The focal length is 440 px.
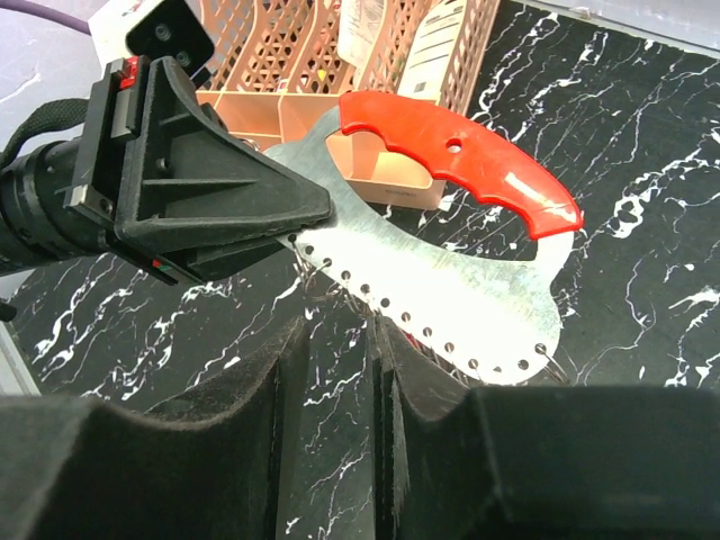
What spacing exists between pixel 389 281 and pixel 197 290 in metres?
0.381

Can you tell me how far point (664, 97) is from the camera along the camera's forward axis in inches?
16.05

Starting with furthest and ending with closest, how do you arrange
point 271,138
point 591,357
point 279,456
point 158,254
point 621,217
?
point 271,138
point 621,217
point 591,357
point 158,254
point 279,456

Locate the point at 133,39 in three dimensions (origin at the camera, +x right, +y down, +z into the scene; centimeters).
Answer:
(-11.8, -12.2, 22.7)

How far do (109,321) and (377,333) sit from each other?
0.508 meters

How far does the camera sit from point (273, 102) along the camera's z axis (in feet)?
1.484

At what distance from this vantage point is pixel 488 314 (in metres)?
0.163

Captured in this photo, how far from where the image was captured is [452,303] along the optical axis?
0.548 feet

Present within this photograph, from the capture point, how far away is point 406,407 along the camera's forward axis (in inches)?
2.70

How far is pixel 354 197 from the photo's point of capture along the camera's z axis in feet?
0.616

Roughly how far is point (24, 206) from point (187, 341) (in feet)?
0.972

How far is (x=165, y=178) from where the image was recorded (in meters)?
0.198

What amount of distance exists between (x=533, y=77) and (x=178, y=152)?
0.400 m

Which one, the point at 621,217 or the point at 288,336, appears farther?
the point at 621,217

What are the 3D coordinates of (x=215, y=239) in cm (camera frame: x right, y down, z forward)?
(-6.1, -1.5, 18.6)

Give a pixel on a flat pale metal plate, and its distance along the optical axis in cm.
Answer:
[450, 281], 16.9 cm

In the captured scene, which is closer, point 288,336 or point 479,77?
point 288,336

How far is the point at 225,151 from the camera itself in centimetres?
19.9
